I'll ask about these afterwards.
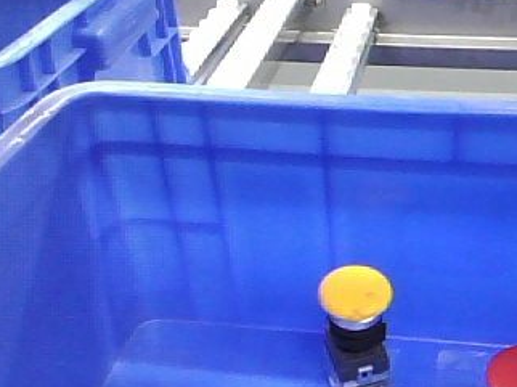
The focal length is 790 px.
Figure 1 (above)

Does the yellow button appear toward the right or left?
right
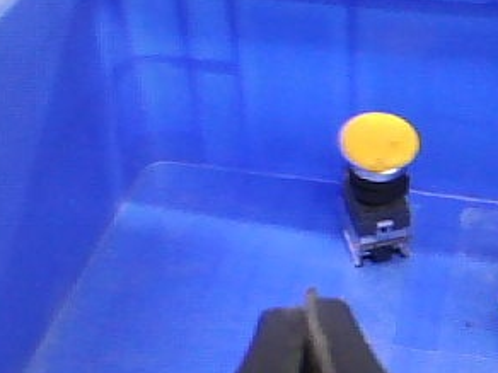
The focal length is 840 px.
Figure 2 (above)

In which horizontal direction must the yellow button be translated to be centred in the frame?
left
